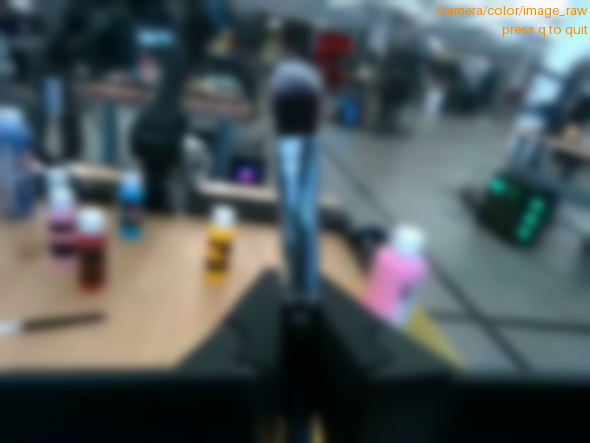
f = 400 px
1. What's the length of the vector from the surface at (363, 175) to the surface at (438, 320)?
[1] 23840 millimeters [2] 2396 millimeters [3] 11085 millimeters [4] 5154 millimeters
2
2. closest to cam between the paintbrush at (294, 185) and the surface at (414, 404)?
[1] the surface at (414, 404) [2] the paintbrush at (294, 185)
1
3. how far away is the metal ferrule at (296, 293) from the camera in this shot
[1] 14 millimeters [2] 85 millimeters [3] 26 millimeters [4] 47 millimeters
2
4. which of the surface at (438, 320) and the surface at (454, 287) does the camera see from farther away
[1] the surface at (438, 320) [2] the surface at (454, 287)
2
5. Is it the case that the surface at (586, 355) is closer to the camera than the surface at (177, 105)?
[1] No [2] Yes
1
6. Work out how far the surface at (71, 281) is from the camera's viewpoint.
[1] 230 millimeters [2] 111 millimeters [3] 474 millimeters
3
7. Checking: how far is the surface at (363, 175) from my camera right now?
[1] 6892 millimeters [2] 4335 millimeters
2
